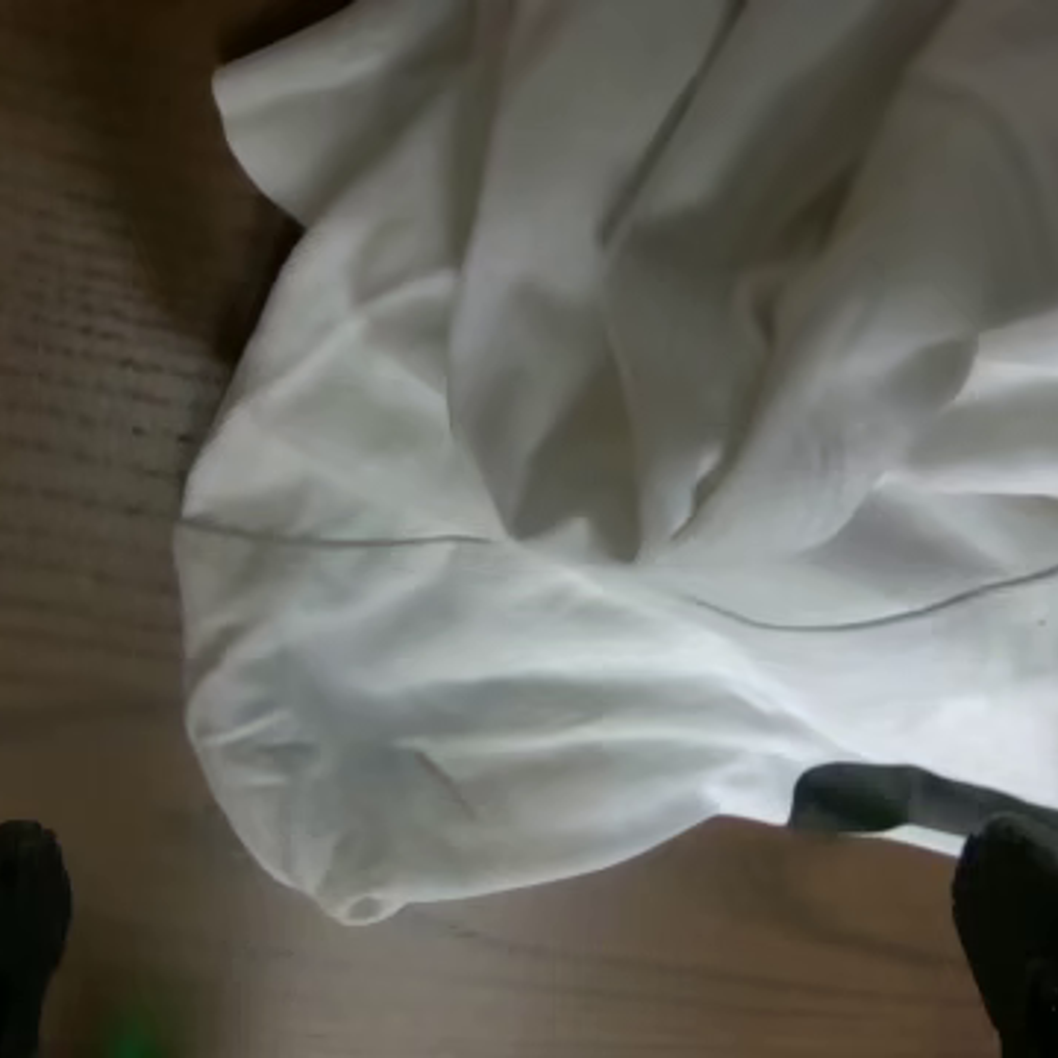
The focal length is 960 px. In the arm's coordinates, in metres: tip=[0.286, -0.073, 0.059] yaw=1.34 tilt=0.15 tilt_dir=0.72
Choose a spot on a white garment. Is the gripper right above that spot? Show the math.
White garment: at (839, 412)
Spot straight below the gripper: (473, 637)
Gap right in the image ≈ 0.028 m
Gap up in the image ≈ 0.047 m
Image right, in the arm's axes = (cos(yaw), sin(yaw)) = (cos(1.34), sin(1.34)) = (0.229, 0.973)
Image up, in the arm's axes = (-sin(yaw), cos(yaw)) = (-0.973, 0.229)
Move = gap right * image right + gap up * image up = 0.028 * (0.229, 0.973) + 0.047 * (-0.973, 0.229) = (-0.039, 0.038) m
New position = tip + move = (0.286, -0.073) + (-0.039, 0.038) = (0.247, -0.035) m
Length of the move = sqrt((-0.039)^2 + 0.038^2) = 0.054 m
Lined up (within 0.02 m)? 0.054 >= 0.02, so no
